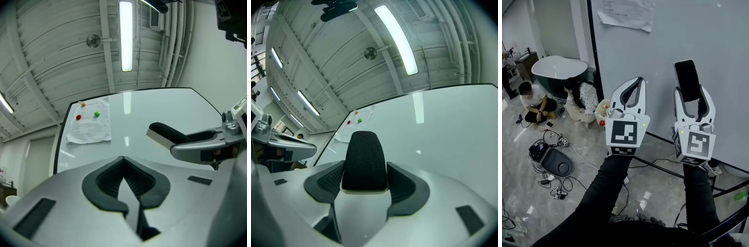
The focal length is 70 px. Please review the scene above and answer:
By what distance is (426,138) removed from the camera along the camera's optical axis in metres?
0.185

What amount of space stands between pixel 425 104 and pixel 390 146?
24.3 cm

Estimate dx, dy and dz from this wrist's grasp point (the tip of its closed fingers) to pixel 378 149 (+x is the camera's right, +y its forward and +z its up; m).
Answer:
(0.025, 0.007, 0.016)

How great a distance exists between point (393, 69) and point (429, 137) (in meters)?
1.327

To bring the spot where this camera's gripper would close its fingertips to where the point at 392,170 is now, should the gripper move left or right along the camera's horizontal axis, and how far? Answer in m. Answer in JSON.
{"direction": "right", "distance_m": 0.042}

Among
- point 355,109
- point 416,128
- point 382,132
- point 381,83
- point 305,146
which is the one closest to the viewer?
point 305,146

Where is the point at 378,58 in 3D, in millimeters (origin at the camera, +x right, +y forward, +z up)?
(110, 1137, 1256)

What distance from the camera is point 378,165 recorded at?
0.299 ft

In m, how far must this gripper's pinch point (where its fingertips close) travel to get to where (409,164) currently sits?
0.128

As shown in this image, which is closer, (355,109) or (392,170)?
(392,170)

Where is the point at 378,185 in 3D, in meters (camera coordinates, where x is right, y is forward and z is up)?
(0.006, 0.073, -0.076)

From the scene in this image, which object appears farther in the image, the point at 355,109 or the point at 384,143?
the point at 355,109

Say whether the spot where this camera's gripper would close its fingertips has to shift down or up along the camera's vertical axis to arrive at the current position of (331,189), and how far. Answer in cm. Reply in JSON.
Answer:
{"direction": "down", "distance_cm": 2.0}

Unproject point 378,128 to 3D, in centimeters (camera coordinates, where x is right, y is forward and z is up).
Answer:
(1.6, 30.9, -2.2)

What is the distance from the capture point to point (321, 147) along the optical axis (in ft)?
10.284

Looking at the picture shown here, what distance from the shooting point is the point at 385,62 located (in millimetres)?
1184

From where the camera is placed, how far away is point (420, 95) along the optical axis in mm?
361

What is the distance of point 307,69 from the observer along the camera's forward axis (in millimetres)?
1221

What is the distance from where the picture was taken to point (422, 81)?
124.5 centimetres

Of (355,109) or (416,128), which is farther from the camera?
(355,109)

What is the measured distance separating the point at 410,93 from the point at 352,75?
5.155ft

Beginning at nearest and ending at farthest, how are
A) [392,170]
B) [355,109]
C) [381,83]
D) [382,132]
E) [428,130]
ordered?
[392,170] < [428,130] < [382,132] < [355,109] < [381,83]

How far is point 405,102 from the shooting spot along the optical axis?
0.367 metres

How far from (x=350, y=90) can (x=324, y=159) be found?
1845 mm

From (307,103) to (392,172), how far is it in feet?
10.488

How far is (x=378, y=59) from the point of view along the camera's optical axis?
3.793 ft

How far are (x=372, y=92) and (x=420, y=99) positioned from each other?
1.530 m
